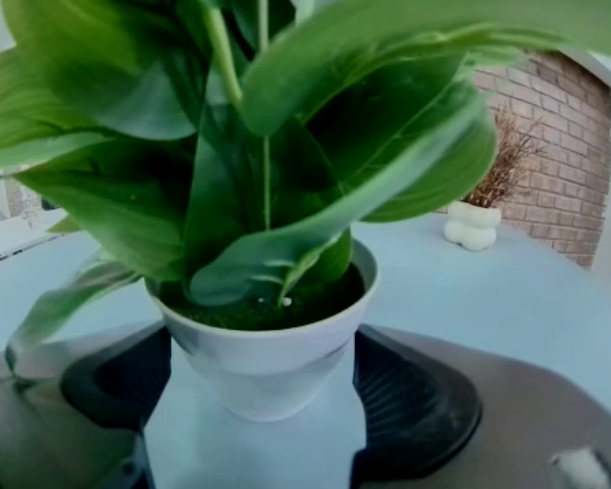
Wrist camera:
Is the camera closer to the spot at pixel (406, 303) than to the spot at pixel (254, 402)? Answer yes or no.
No.
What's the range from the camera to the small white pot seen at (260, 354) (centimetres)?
~5.4cm.
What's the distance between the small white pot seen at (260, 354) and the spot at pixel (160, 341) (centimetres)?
~4.7cm.
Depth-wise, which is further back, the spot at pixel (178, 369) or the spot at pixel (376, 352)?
The spot at pixel (178, 369).
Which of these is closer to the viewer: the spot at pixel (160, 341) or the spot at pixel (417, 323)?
The spot at pixel (160, 341).
